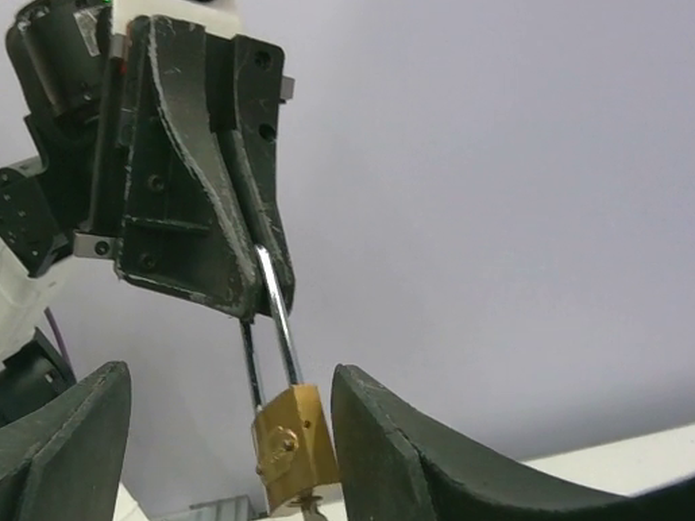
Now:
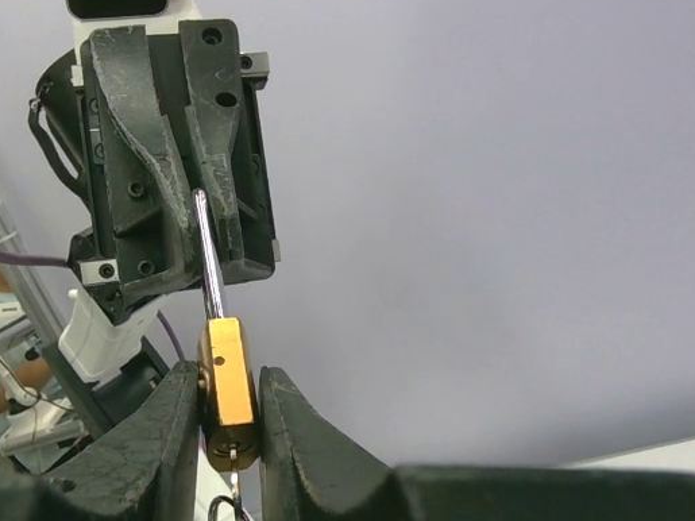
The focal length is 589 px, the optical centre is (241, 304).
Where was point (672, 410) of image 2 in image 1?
[539, 430]
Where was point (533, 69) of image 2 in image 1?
[435, 106]
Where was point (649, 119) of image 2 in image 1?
[531, 163]
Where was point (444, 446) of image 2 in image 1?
hidden
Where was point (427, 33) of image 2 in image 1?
[343, 61]
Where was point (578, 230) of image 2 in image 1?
[467, 258]
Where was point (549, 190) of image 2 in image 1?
[444, 220]
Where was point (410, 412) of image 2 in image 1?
hidden
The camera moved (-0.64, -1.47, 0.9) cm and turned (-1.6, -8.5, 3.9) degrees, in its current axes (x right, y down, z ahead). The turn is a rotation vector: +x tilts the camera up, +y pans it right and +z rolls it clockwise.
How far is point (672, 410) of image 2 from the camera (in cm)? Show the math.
Match in image 1: (539, 430)
Lens distortion: too large to triangulate
Estimated depth ≈ 73.7 cm
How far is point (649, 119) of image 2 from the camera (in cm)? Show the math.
Match in image 1: (531, 163)
Lens distortion: too large to triangulate
Estimated depth ≈ 61.3 cm
